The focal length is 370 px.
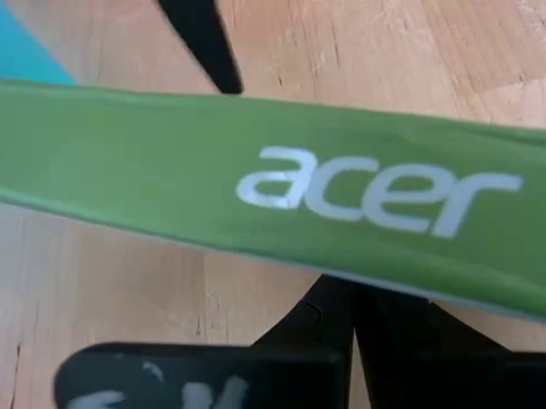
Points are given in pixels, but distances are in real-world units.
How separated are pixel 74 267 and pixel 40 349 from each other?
28mm

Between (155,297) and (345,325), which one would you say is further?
(155,297)

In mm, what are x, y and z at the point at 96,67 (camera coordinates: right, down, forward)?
(-79, -61, 173)

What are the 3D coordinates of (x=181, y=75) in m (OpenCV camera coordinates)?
(-0.038, -0.054, 0.158)

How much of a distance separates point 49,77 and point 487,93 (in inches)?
6.57

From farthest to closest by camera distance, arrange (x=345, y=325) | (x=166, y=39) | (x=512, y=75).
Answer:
(x=166, y=39), (x=512, y=75), (x=345, y=325)

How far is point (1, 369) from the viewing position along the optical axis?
0.419 ft

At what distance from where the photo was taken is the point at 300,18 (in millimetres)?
154

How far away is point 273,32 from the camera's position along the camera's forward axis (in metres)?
0.155

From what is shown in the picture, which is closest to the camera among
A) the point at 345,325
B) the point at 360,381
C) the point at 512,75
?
the point at 345,325

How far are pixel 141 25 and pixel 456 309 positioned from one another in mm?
177

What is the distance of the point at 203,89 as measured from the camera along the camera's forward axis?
152 mm

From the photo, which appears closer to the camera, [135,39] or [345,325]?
[345,325]

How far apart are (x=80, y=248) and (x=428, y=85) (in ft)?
0.451

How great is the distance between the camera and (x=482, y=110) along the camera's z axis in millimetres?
118

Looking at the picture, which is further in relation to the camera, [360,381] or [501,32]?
[501,32]

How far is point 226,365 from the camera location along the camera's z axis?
0.036 metres

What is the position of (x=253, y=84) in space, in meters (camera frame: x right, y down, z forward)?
(-0.008, -0.047, 0.146)

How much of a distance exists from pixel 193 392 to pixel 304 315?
3.3 cm

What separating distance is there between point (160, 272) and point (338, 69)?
9.8 cm

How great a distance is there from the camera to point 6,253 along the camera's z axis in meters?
0.146

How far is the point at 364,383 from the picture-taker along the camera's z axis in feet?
0.321

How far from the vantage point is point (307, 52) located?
14.6cm
